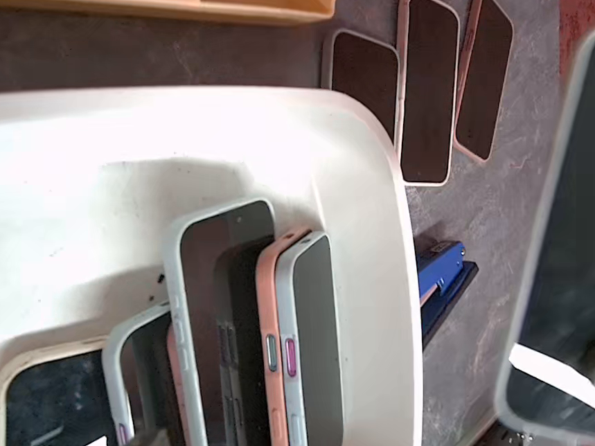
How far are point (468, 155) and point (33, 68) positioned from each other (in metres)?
0.357

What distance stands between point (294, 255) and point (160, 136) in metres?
0.093

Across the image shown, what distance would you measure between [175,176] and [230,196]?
0.113ft

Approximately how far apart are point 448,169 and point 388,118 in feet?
0.319

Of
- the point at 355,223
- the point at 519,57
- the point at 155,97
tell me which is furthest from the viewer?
the point at 519,57

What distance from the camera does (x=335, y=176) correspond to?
0.305 meters

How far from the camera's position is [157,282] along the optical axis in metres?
0.279

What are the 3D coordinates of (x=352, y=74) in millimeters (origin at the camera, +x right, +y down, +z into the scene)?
(42, -103, 336)

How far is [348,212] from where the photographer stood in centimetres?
31.2

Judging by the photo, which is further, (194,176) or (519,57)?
(519,57)

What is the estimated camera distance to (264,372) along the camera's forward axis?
0.293 metres

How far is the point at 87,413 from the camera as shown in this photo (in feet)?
0.842

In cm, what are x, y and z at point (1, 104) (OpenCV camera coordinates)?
(-8.8, -3.5, 16.2)

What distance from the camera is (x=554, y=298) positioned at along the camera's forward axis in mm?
166

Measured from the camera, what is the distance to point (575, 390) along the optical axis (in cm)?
17.3

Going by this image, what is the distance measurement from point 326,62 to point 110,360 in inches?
8.28

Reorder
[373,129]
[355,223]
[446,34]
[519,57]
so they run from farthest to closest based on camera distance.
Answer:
1. [519,57]
2. [446,34]
3. [355,223]
4. [373,129]

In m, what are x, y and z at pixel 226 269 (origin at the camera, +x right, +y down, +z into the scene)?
(-0.036, 0.022, 0.269)

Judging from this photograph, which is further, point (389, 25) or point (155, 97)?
point (389, 25)

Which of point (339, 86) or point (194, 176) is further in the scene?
point (339, 86)

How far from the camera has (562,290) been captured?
16.5 centimetres

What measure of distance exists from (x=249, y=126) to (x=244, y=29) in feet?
0.197

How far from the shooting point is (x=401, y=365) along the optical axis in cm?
31.5
